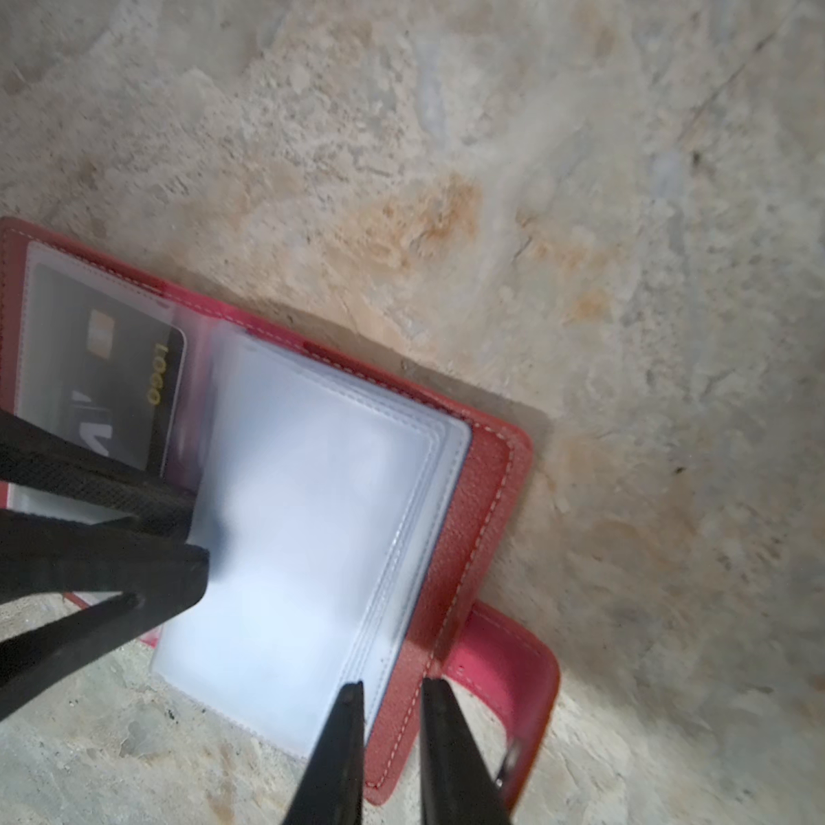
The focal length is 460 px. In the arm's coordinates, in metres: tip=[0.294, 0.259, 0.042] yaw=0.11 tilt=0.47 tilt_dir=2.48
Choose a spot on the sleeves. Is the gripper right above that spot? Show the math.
Sleeves: pixel (313, 514)
Where the gripper would land: (421, 642)
Gap right in the picture ~ -0.029 m
Gap up in the picture ~ 0.029 m
Picture right, in the arm's axes = (cos(yaw), sin(yaw)) = (cos(0.11), sin(0.11)) = (0.994, 0.110)
Picture up, in the arm's axes = (-sin(yaw), cos(yaw)) = (-0.110, 0.994)
Move = gap right * picture right + gap up * picture up = -0.029 * (0.994, 0.110) + 0.029 * (-0.110, 0.994) = (-0.032, 0.026) m
Goal = tip + move = (0.294, 0.259) + (-0.032, 0.026) = (0.262, 0.285) m
Length of the move = sqrt((-0.032)**2 + 0.026**2) = 0.041 m
Lined up (within 0.02 m)? 0.041 >= 0.02, so no
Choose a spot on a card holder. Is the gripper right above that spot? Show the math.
Card holder: pixel (476, 514)
Where the gripper would land: (421, 642)
Gap right in the picture ~ 0.013 m
Gap up in the picture ~ 0.032 m
Picture right, in the arm's axes = (cos(yaw), sin(yaw)) = (cos(0.11), sin(0.11)) = (0.994, 0.110)
Picture up, in the arm's axes = (-sin(yaw), cos(yaw)) = (-0.110, 0.994)
Move = gap right * picture right + gap up * picture up = 0.013 * (0.994, 0.110) + 0.032 * (-0.110, 0.994) = (0.009, 0.033) m
Goal = tip + move = (0.294, 0.259) + (0.009, 0.033) = (0.303, 0.292) m
Length of the move = sqrt(0.009**2 + 0.033**2) = 0.034 m
Lined up (within 0.02 m)? 0.034 >= 0.02, so no
